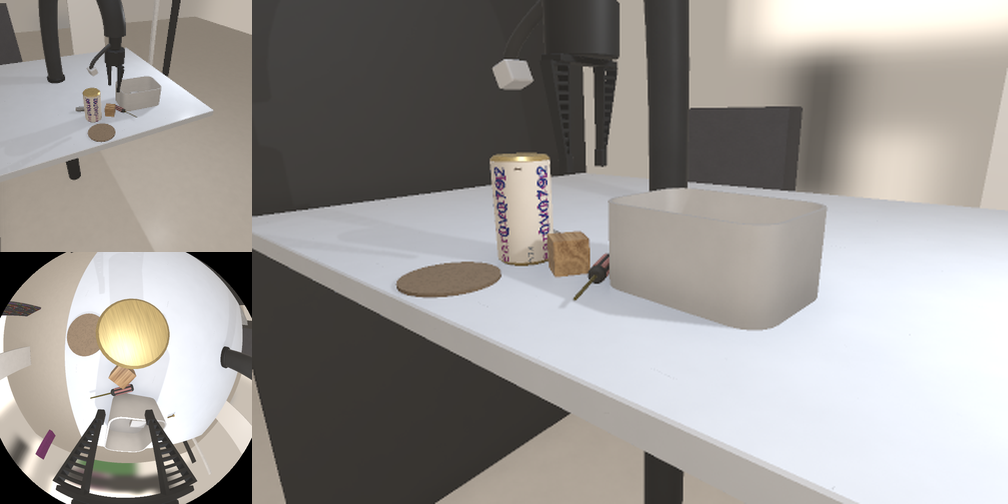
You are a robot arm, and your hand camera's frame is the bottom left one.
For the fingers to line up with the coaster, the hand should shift 94 millimeters left.
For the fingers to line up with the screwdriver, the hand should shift 15 millimeters left.
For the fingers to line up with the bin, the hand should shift 15 millimeters left.
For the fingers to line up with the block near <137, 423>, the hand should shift 37 millimeters right.
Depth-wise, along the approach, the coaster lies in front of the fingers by 109 millimeters.
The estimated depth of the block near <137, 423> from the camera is 241 millimeters.
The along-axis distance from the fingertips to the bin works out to 103 millimeters.
